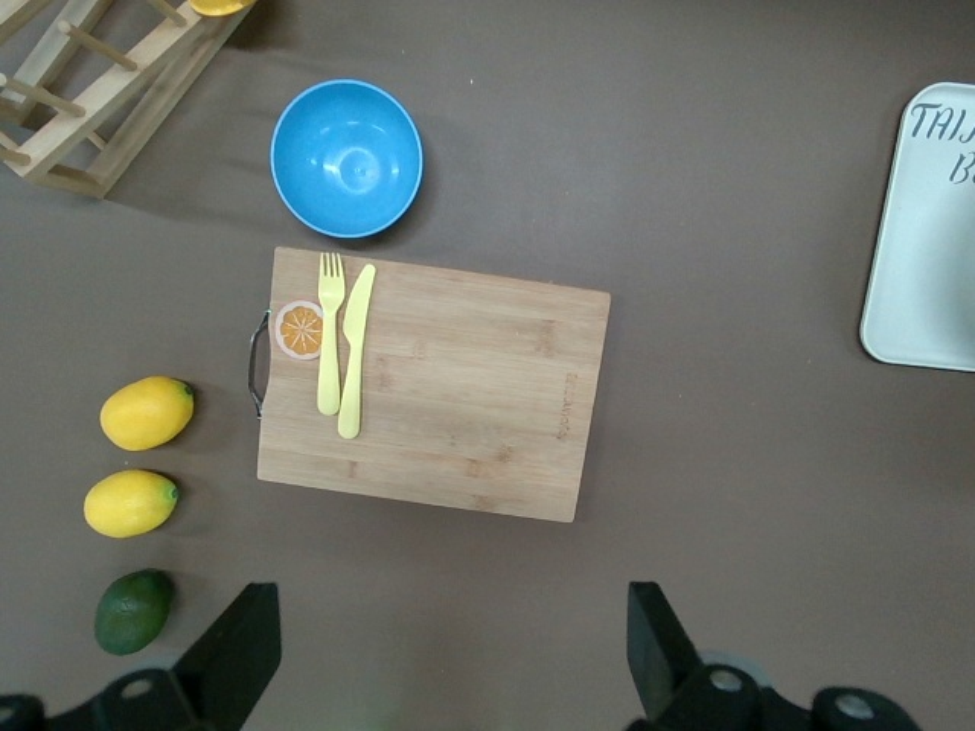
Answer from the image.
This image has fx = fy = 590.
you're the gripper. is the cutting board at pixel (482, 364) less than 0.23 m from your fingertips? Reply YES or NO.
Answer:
NO
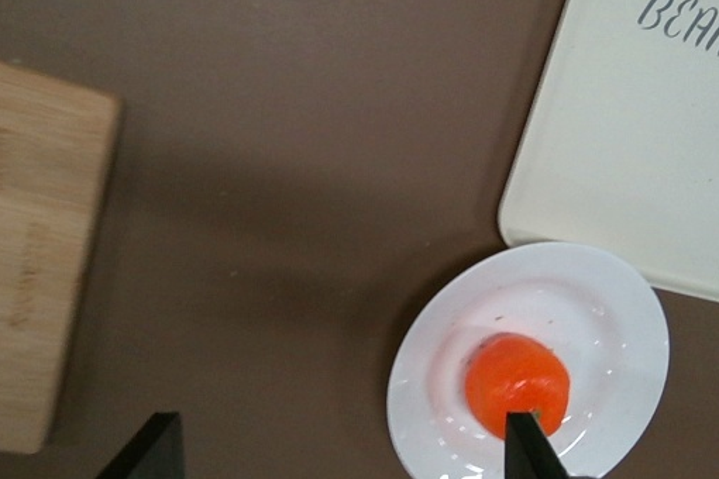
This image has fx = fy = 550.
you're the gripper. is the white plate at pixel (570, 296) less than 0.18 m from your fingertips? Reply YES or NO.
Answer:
NO
